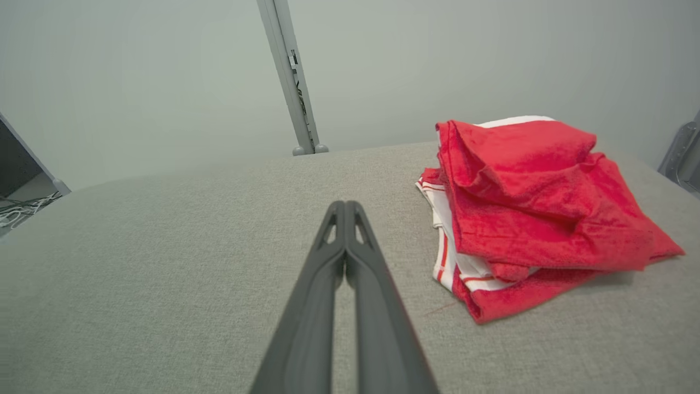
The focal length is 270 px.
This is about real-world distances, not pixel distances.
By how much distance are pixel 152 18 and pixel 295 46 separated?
35.0 centimetres

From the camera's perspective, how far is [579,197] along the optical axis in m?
0.202

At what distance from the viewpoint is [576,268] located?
8.19 inches

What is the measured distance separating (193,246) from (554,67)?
807 mm

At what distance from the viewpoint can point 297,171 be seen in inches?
16.90

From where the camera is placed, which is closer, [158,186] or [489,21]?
[158,186]

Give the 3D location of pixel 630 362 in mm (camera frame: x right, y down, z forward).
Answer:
(184, 110, 161)

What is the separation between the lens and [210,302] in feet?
0.806

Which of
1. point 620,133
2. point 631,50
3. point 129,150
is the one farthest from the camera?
point 129,150

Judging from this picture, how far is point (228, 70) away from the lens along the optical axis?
68.4 cm

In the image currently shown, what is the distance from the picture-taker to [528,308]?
195mm

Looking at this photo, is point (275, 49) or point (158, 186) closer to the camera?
point (158, 186)

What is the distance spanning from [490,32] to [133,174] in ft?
3.794

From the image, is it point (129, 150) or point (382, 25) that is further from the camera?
point (129, 150)

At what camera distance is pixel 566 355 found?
17.2 centimetres

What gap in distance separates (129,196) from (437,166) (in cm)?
51.7

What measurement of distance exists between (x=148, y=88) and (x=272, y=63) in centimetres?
37.1

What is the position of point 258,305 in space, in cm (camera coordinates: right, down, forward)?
(-7.9, 9.9, 23.6)

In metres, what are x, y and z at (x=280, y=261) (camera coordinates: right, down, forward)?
(-0.069, 0.068, 0.270)

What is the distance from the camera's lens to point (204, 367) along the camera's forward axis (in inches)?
7.99

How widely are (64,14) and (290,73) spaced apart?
23.20 inches

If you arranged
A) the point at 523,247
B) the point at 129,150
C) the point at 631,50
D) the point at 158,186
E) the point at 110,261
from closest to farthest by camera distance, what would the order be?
the point at 523,247, the point at 110,261, the point at 158,186, the point at 631,50, the point at 129,150

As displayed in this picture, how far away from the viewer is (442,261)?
23.3cm
